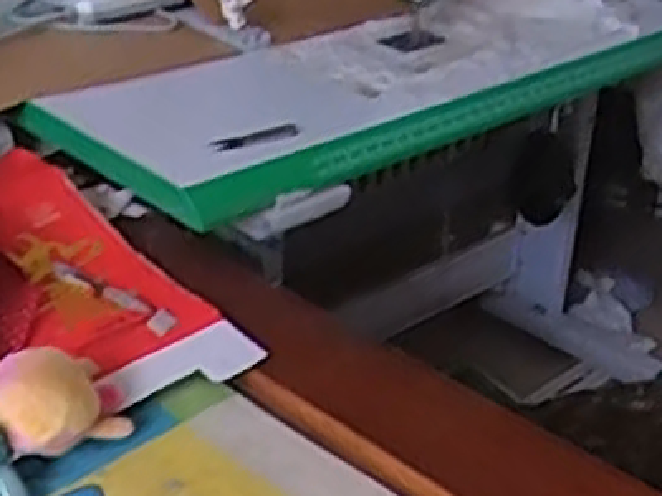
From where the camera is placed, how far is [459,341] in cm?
200.2

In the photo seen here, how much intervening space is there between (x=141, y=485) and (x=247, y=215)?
0.33 m

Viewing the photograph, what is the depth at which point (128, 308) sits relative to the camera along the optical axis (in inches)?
38.49

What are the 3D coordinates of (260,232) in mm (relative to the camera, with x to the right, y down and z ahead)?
(-69, -16, 1096)

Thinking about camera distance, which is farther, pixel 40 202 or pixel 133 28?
pixel 133 28

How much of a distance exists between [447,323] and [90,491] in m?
1.25

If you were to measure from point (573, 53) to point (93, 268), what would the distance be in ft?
2.17

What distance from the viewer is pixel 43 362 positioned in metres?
0.83

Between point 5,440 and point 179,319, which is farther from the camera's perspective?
point 179,319

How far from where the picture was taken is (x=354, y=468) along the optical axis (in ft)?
2.75

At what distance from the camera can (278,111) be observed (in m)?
1.21

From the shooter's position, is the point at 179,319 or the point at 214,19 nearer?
the point at 179,319

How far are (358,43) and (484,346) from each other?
79.5 cm

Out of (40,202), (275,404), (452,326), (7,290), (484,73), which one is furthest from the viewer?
(452,326)

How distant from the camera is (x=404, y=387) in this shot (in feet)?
2.90

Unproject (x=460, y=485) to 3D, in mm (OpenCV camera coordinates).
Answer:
(93, 170, 787)

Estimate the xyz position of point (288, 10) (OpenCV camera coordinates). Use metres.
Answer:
(-0.058, -0.328, 1.526)

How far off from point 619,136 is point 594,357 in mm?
434

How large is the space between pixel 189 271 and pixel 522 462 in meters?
0.38

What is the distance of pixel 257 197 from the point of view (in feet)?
3.56

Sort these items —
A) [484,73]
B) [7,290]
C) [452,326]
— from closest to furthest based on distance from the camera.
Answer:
[7,290], [484,73], [452,326]

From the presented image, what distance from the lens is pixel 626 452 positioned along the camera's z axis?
1088 millimetres

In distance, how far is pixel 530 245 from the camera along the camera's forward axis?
1973 mm
